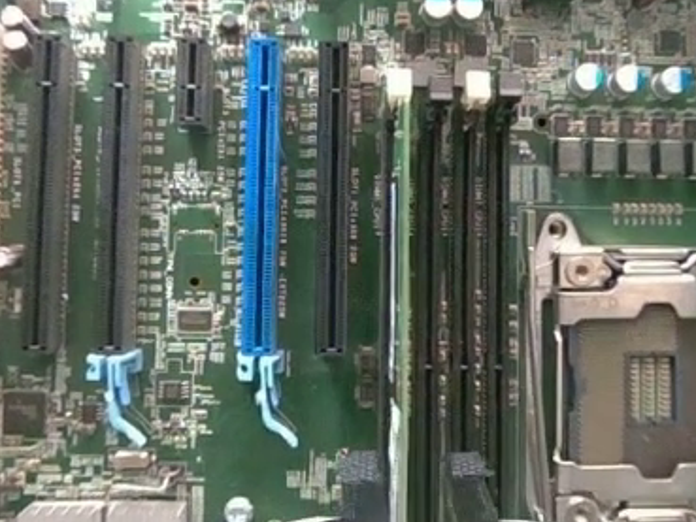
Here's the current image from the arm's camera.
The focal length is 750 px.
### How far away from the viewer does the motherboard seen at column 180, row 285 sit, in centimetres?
The motherboard seen at column 180, row 285 sits about 22.1 centimetres away.

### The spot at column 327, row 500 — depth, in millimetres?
Close to 223 millimetres.

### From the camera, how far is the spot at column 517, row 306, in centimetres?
That's 22.2 centimetres.

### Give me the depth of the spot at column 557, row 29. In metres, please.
Its depth is about 0.222 metres.

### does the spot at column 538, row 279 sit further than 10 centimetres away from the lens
Yes.

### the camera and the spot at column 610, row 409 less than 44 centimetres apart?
Yes.

